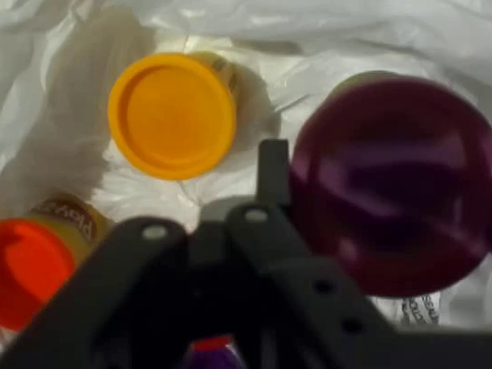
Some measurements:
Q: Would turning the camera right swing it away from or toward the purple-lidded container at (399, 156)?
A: toward
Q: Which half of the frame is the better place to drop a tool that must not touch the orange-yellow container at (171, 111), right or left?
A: right
